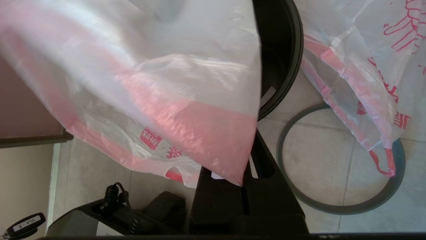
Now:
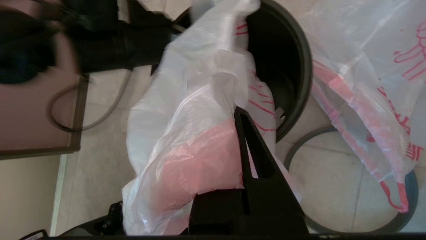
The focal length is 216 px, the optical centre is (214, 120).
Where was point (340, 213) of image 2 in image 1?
[332, 187]
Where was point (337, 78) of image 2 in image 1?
[329, 50]
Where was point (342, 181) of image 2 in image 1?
[334, 156]
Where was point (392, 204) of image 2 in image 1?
[380, 170]
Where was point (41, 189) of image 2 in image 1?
[35, 179]
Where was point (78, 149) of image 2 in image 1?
[71, 138]
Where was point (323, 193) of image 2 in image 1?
[316, 169]
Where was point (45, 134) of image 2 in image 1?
[36, 123]
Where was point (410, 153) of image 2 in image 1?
[398, 121]
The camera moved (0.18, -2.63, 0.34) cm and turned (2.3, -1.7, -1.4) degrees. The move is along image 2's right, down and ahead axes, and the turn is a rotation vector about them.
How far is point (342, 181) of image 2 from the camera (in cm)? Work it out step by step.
Same point in image 1: (334, 156)
Lens distortion: small
With the camera's turn undone = (334, 156) rotated by (-2.3, 1.7, 1.4) degrees = (342, 169)
Parallax in y = 169 - 181 = -12 px
Pixels from centre = 169 - 120 = 49 px
Depth = (focal length * move down - pixels from centre * move ahead) / parallax = (216 * (-2.63) - 49 * 0.34) / (-12) = (-568.08 - 16.66) / (-12) = -584.74 / (-12) = 48.7 cm
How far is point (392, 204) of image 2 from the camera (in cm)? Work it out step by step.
Same point in image 1: (380, 170)
Lens distortion: small
With the camera's turn undone = (380, 170) rotated by (-2.3, 1.7, 1.4) degrees = (391, 185)
Parallax in y = 185 - 204 = -19 px
Pixels from centre = 185 - 120 = 65 px
Depth = (focal length * move down - pixels from centre * move ahead) / parallax = (216 * (-2.63) - 65 * 0.34) / (-19) = (-568.08 - 22.1) / (-19) = -590.18 / (-19) = 31.1 cm
